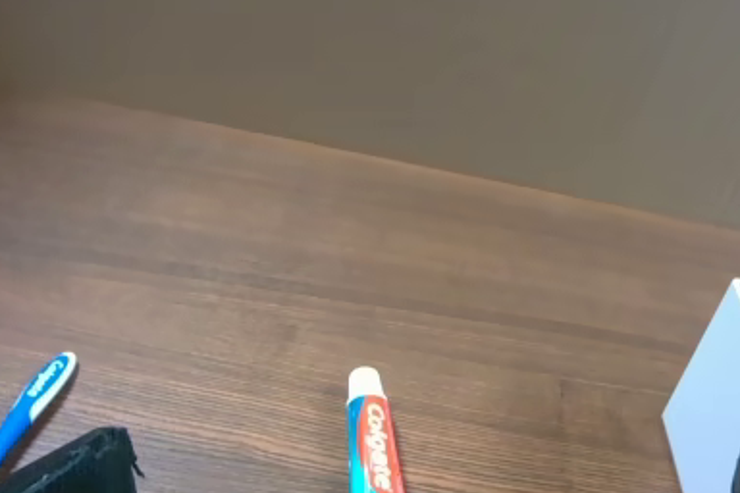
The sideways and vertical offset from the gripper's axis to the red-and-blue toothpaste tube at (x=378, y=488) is 3 centimeters left and 14 centimeters down.
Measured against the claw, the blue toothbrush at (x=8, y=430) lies left.
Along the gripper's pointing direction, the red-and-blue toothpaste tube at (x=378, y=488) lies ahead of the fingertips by 13 centimeters.
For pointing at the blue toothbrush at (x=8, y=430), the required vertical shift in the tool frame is down.
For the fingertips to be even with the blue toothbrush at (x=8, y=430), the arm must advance 13 centimeters.
